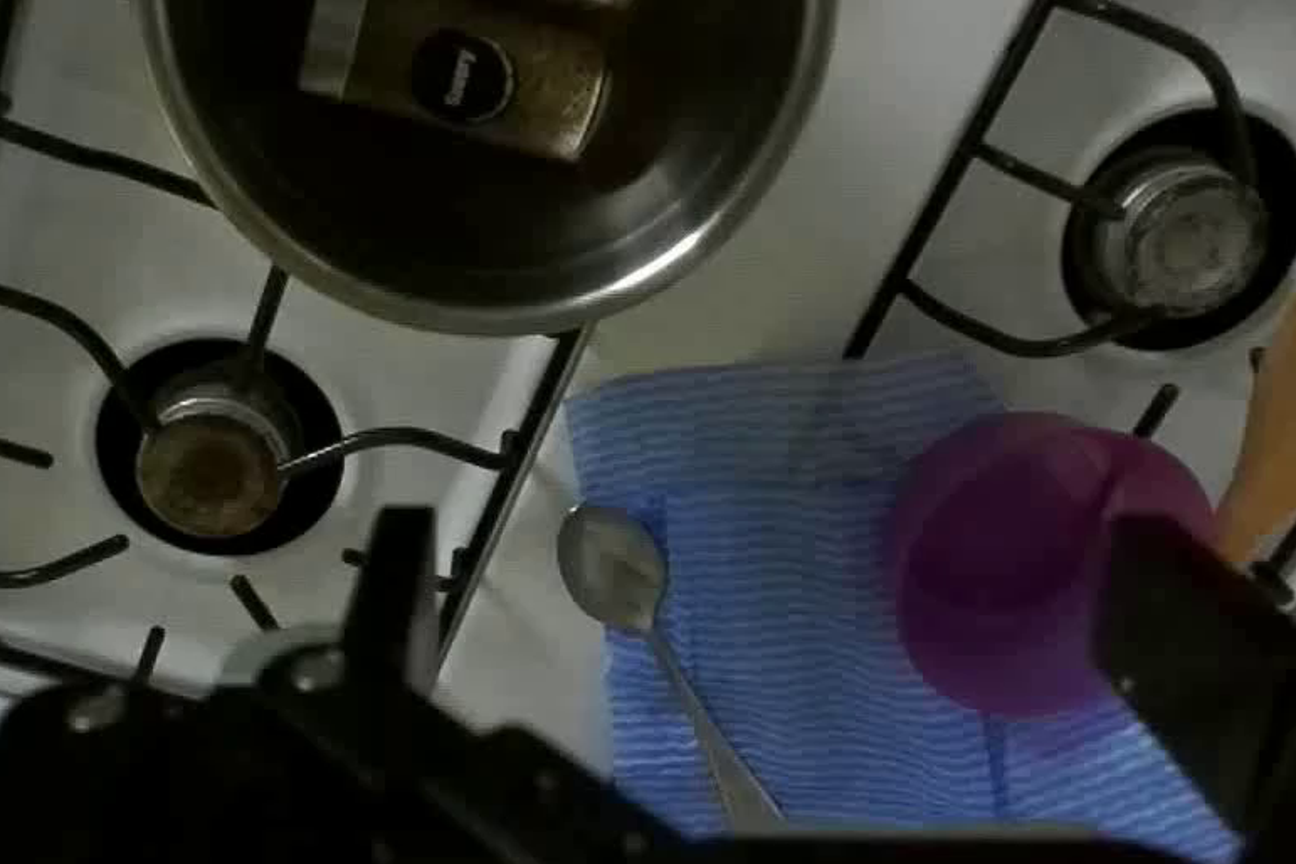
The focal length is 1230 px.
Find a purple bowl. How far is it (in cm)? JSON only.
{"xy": [1024, 483], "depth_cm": 46.9}
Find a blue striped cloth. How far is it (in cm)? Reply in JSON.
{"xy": [755, 458], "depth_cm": 48.9}
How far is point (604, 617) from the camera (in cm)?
51.4
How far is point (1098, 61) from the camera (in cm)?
45.2
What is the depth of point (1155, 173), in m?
0.471
